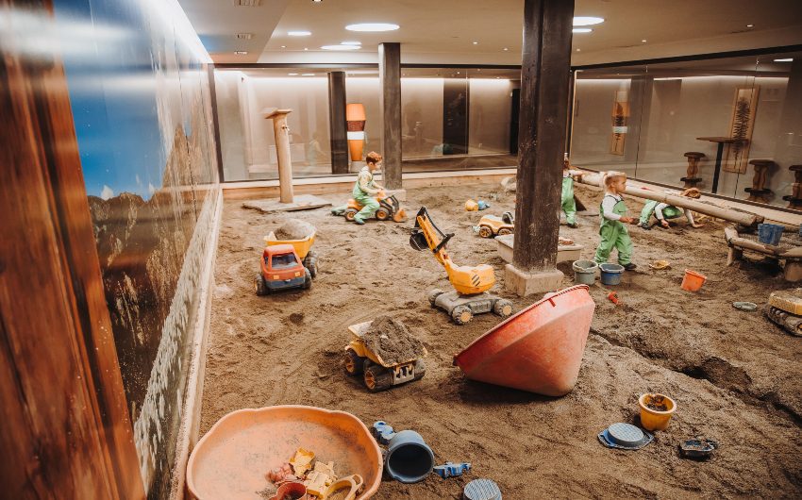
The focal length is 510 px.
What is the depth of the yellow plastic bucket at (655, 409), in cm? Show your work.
Opposite edges: (638, 408), (676, 408)
Actual size ≈ 26.9 cm
Apparent size = 676 - 638 = 38 px
Distance from the camera = focal length * actual size / apparent size = 510 * 26.9 / 38 = 361.0 cm
